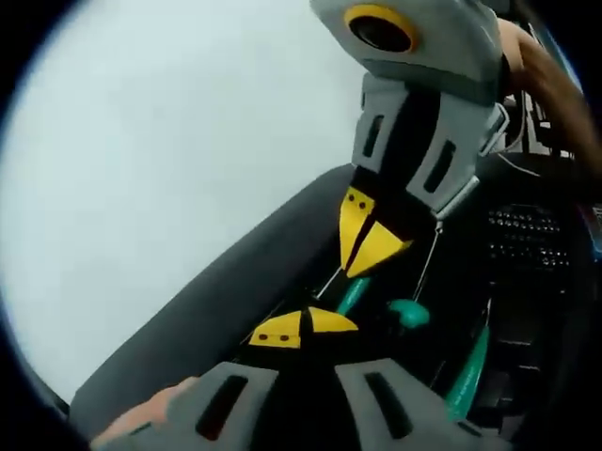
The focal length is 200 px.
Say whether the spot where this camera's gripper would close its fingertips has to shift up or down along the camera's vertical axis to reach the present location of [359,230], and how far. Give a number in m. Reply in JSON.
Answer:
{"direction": "up", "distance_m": 0.047}

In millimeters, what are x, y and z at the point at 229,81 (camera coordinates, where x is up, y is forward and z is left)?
(305, 318, 160)

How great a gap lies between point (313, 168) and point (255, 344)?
1.498ft

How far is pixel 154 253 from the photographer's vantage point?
0.907 feet

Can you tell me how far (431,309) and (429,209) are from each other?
5.4 centimetres

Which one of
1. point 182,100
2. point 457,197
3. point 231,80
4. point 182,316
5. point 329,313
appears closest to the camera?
point 457,197

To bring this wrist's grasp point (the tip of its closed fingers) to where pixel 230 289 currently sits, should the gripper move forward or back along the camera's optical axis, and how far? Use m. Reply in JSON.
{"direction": "forward", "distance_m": 0.101}

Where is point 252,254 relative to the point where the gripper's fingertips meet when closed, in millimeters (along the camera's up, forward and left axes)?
(8, 161, 74)

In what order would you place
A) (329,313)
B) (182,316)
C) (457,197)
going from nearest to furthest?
(457,197), (329,313), (182,316)

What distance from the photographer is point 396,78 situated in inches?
2.89

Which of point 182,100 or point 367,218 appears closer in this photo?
point 367,218

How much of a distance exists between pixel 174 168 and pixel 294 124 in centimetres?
29.0

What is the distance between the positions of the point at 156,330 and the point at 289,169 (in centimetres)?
41.9

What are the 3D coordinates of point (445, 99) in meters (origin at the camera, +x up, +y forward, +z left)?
(0.058, 0.060, -0.065)

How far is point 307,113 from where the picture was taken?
17.81 inches

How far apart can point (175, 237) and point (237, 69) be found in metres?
0.376

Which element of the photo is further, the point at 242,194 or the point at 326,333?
the point at 242,194

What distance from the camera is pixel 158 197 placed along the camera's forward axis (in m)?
0.275

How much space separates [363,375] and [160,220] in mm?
360

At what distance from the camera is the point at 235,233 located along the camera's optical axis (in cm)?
37.6

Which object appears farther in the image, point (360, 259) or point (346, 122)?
point (346, 122)

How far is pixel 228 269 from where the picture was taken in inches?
10.99

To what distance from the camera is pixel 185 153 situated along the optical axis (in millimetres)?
296

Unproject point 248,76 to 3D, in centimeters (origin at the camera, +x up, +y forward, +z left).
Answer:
(33.3, 34.2, 12.5)

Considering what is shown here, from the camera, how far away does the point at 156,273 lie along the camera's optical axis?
0.279 m

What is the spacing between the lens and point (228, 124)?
33.7 cm

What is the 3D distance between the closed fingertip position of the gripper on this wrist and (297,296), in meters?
0.023
